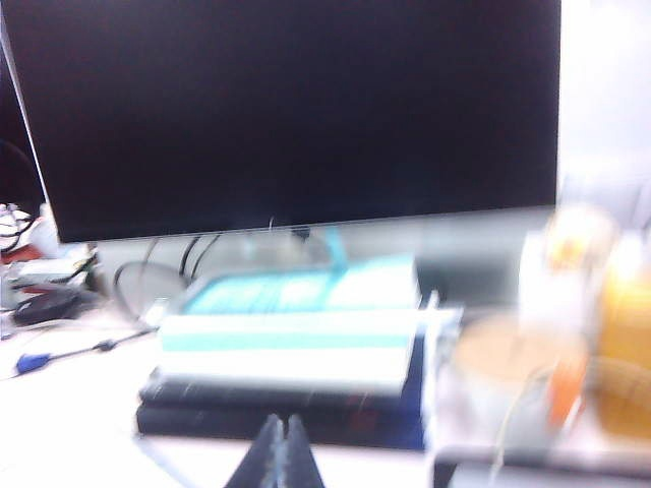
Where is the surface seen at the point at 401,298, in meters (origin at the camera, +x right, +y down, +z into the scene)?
(0.072, 0.058, 0.475)

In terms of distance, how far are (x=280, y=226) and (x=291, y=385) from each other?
161mm

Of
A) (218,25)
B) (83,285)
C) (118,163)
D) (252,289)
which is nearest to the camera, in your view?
(218,25)

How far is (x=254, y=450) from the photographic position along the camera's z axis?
8.4 cm

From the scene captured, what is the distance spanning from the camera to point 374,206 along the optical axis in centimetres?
46.2

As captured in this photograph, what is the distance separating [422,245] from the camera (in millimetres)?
631

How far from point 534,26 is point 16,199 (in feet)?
2.91

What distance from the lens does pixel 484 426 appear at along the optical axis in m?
0.40

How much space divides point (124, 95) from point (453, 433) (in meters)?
0.45

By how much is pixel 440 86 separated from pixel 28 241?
81.0cm

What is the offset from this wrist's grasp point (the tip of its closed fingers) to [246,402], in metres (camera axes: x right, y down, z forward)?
(-0.071, 0.114, 0.343)

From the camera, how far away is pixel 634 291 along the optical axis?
352 mm

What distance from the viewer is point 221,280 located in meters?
0.59

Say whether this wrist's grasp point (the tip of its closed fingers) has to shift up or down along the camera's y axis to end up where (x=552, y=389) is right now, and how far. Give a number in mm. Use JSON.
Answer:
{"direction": "down", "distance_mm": 71}

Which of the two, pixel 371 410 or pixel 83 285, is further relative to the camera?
pixel 83 285

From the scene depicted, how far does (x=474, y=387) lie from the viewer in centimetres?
38.3

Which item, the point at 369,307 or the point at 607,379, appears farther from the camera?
the point at 369,307

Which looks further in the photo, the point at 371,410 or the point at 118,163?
the point at 118,163

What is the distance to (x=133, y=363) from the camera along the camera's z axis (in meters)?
0.61

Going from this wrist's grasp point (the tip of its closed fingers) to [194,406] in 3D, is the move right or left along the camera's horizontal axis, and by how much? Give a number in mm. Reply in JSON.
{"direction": "left", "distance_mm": 123}

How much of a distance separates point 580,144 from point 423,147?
0.860 ft

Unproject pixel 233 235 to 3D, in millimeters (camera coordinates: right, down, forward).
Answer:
(-106, -8, 499)

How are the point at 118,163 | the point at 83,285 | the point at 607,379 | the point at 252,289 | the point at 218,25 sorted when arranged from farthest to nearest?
the point at 83,285 > the point at 252,289 > the point at 118,163 > the point at 218,25 > the point at 607,379

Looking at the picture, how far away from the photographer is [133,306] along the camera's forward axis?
0.77 m

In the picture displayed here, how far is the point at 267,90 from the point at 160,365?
300 millimetres

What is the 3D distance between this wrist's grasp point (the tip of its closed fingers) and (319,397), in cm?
34.3

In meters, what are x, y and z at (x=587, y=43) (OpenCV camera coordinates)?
(0.298, -0.232, 0.540)
